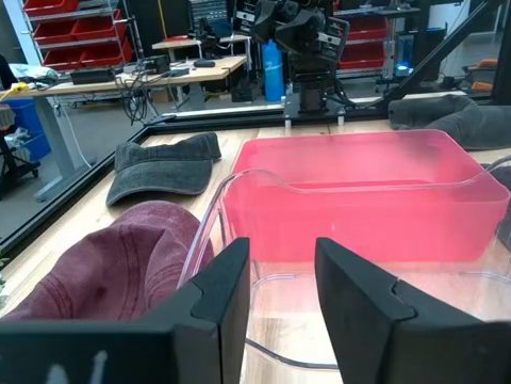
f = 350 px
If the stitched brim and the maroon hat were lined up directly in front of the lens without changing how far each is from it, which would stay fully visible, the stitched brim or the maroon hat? the maroon hat
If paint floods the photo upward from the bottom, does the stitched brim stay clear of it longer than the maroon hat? yes
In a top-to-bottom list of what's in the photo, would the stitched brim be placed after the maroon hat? no
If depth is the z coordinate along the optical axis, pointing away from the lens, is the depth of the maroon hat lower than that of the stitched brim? yes
